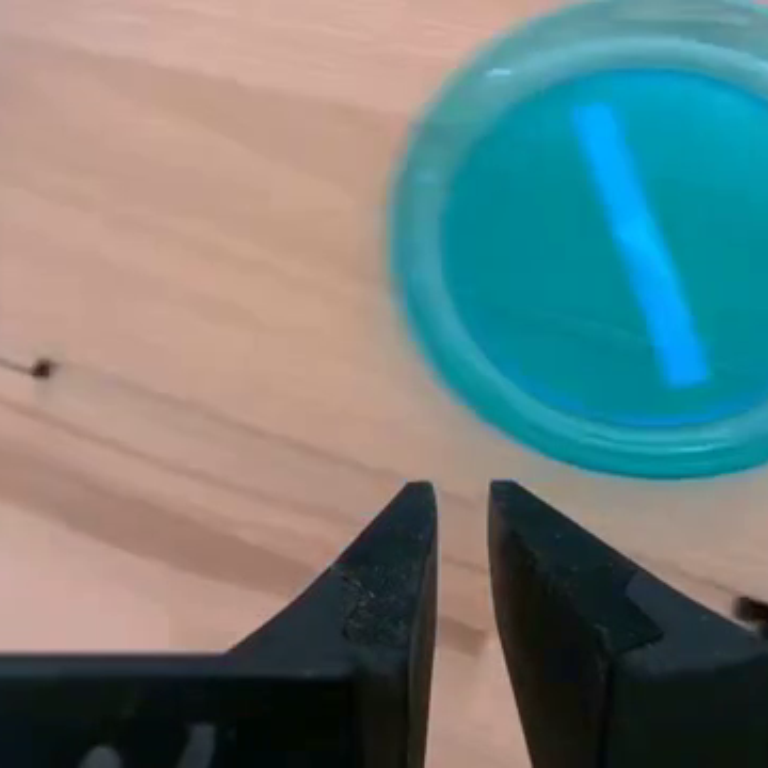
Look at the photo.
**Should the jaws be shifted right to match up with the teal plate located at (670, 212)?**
Yes.

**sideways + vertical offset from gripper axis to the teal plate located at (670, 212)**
Move 7.3 cm to the right and 3.2 cm up.

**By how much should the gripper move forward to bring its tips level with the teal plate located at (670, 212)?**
The teal plate located at (670, 212): 12.6 cm.

